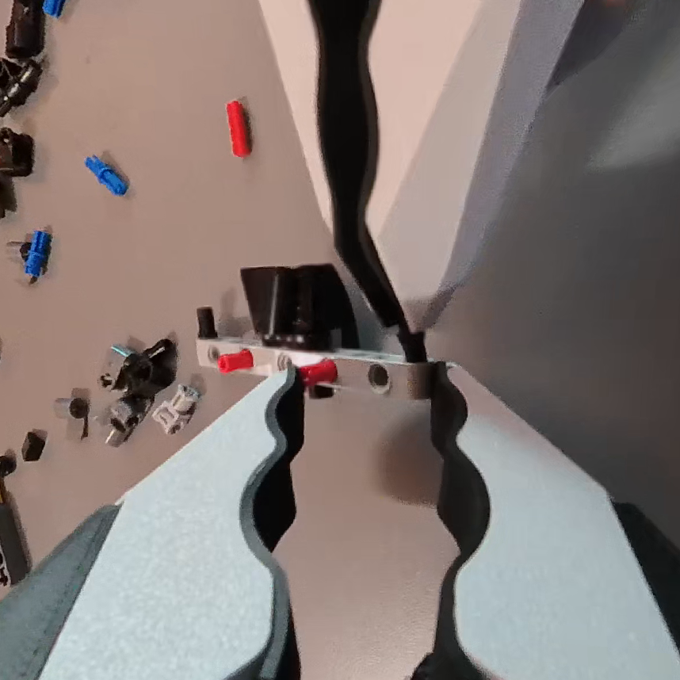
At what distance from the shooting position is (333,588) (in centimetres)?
17.6

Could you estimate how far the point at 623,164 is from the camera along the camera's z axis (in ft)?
0.503

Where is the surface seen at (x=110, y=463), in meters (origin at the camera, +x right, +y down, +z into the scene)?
(-0.078, 0.045, 0.218)

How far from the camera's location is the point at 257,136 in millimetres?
202

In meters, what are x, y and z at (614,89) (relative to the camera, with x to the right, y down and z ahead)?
(0.064, -0.056, 0.156)

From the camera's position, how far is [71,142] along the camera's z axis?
0.237m

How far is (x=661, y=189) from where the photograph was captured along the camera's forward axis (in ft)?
0.489

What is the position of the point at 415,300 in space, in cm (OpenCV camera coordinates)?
(1.5, -0.6, 12.0)

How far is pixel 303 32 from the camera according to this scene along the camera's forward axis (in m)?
0.110

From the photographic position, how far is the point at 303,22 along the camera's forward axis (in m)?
0.109

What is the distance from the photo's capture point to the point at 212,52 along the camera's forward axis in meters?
0.212

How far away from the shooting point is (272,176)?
19.8 centimetres
